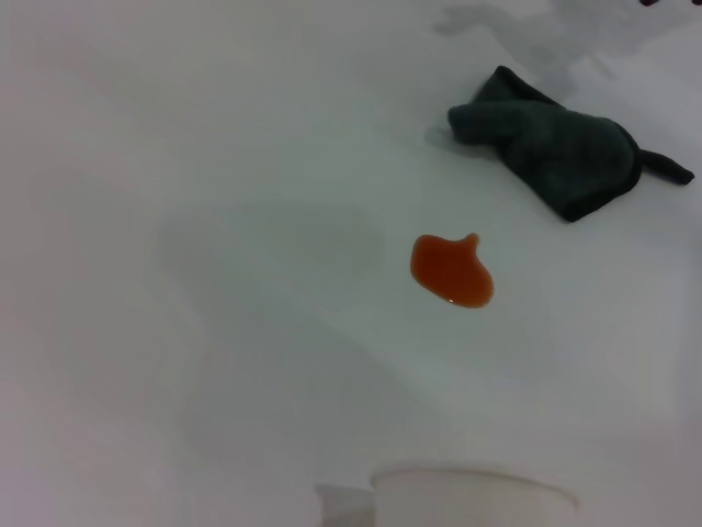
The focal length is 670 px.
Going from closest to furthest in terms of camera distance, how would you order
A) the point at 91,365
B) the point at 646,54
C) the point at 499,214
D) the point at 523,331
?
1. the point at 91,365
2. the point at 523,331
3. the point at 499,214
4. the point at 646,54

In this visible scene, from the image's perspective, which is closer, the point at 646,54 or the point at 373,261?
the point at 373,261

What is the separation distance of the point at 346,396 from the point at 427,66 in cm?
24.9

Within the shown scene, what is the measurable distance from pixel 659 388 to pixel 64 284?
29.1 cm

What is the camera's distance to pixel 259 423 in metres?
0.265

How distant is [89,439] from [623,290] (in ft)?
0.951

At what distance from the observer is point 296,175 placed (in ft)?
1.138

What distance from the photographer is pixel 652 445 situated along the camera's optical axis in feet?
1.067

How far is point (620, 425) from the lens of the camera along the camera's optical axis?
0.326 meters

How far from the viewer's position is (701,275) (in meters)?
0.412

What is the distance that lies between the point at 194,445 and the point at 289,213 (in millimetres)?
126

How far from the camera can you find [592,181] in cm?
41.0

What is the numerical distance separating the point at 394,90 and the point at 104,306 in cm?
23.0

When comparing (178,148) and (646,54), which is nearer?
(178,148)

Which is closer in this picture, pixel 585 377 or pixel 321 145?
pixel 585 377

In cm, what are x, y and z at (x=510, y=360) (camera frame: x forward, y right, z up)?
(32.5, 8.1, -4.6)

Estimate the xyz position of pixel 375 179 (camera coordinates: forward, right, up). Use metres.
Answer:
(0.365, 0.017, 0.048)

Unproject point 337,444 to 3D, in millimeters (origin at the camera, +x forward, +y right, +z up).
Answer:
(271, -3, -72)

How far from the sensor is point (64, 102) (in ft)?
1.060

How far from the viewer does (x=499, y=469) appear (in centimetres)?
28.9

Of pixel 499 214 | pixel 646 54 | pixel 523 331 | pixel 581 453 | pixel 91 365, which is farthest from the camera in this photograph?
pixel 646 54

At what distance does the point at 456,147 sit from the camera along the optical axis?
404mm

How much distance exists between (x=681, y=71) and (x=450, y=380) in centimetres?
39.8
